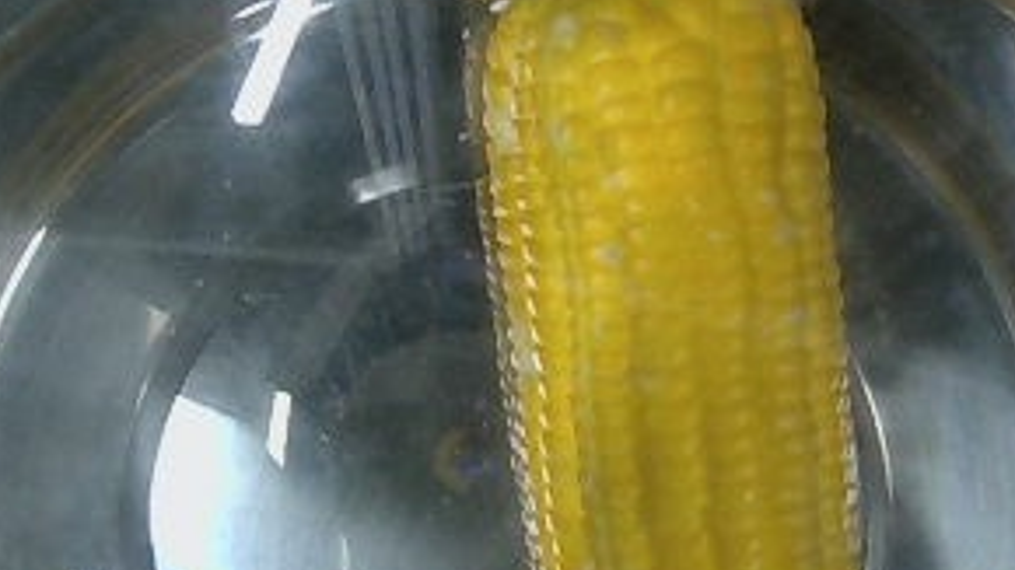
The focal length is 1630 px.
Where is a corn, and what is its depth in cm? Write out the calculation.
Pixel: (673, 344)
Endpoints: (502, 356), (840, 327)
Apparent span = √((840 − 502)² + (356 − 327)²) = 339 px
Physical span ≈ 4.9 cm
Depth = focal length × physical span / apparent span = 1630 × 4.9 / 339 = 23.6 cm
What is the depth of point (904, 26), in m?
0.22
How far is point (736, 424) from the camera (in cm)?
23.0
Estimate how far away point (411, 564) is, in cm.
28.5
